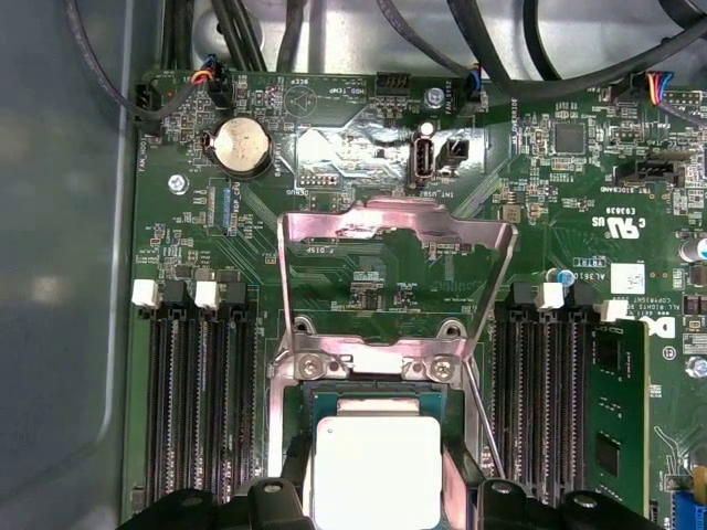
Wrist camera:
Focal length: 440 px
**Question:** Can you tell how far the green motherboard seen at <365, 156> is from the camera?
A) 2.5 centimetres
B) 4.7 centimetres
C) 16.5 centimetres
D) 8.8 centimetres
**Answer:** C)

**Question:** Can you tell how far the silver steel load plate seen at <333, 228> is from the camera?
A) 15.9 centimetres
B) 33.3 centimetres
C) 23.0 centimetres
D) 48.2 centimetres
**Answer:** A)

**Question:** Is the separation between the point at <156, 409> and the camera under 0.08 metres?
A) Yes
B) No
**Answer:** B)

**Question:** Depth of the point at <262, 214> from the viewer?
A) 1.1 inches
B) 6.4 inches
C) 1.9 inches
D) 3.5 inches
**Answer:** B)

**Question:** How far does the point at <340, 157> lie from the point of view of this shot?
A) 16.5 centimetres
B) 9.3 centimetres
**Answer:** A)

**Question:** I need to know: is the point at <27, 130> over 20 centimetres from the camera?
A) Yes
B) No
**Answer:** B)

